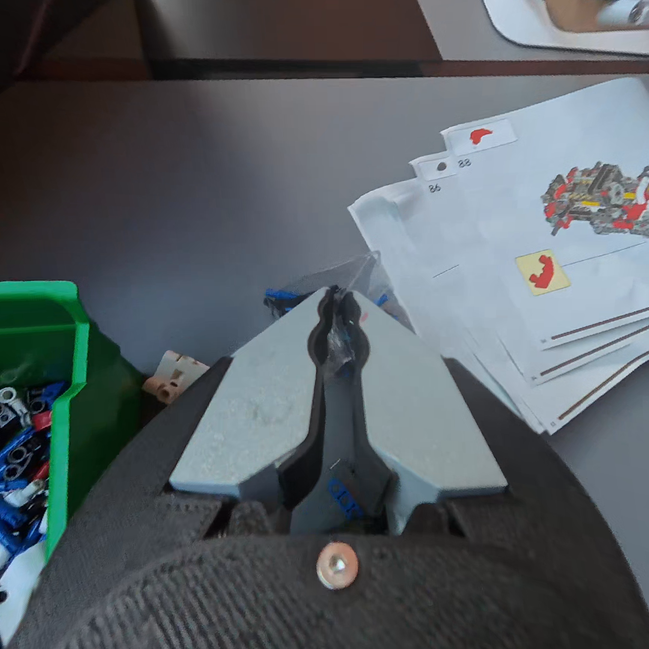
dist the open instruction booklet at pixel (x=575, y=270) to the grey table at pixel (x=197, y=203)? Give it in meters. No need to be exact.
0.28 meters
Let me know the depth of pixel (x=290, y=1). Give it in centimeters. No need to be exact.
30 centimeters
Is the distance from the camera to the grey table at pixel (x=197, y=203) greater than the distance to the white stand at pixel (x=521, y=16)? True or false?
False
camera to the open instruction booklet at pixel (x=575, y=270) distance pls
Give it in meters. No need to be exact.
0.25 meters
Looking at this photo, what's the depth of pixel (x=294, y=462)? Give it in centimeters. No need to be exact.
7 centimeters
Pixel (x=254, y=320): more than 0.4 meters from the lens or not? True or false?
False
